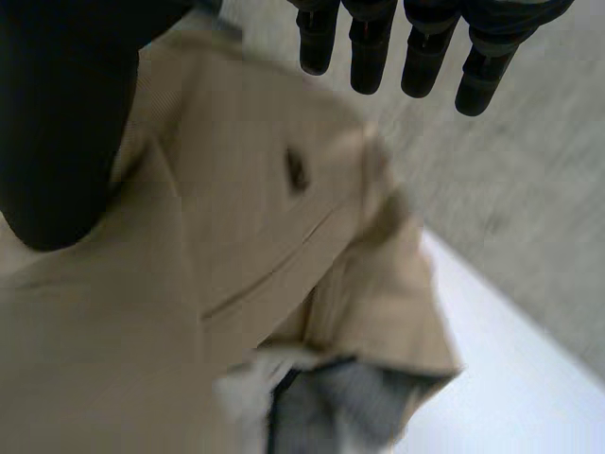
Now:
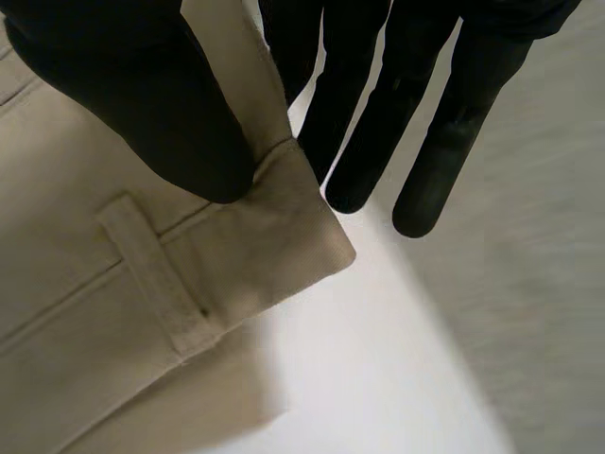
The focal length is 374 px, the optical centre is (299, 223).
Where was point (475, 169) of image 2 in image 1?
[586, 127]
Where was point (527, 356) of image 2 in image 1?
out of view
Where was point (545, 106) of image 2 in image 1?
out of view
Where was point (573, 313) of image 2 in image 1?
out of view
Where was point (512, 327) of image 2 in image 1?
out of view
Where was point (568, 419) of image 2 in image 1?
out of view
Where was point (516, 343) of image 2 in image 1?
out of view
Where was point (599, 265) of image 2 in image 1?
out of view
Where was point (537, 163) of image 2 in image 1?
out of view
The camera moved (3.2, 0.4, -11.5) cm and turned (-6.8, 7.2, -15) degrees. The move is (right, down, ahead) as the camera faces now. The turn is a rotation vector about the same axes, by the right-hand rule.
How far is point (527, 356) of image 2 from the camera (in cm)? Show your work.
Match in image 1: out of view, so can't triangulate
Estimated depth ≈ 57.7 cm
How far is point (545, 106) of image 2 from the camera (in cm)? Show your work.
Match in image 1: out of view, so can't triangulate
Estimated depth ≈ 52.2 cm
